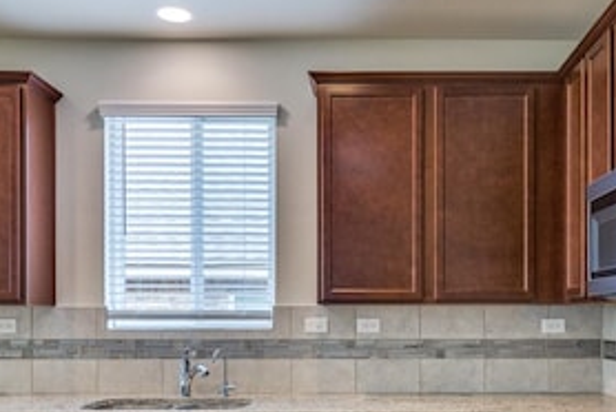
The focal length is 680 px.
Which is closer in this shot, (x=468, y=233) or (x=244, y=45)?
(x=468, y=233)

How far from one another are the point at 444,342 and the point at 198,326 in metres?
1.26

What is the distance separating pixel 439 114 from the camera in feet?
10.6

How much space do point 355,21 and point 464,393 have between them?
1.90 meters

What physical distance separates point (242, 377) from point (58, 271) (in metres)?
1.10

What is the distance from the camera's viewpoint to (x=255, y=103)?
12.0 ft

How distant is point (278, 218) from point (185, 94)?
0.80 meters

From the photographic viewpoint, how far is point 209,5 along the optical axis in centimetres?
332

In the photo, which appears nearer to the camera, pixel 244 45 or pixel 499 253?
pixel 499 253

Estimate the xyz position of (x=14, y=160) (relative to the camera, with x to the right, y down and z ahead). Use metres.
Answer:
(-1.34, -0.19, 3.36)

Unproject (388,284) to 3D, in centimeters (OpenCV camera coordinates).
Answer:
(39, 37, 315)

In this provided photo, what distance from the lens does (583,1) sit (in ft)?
10.3

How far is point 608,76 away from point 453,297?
3.78 ft

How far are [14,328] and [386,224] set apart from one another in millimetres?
1976

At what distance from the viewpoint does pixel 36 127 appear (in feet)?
11.5

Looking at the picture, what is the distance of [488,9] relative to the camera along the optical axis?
3.24 m

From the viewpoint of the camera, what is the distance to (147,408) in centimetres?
320

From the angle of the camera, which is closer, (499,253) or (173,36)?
(499,253)

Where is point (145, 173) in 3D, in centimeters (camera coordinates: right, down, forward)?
(-82, -15, 366)

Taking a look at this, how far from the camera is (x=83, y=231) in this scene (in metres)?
3.65

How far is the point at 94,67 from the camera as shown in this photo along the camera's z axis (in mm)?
3765
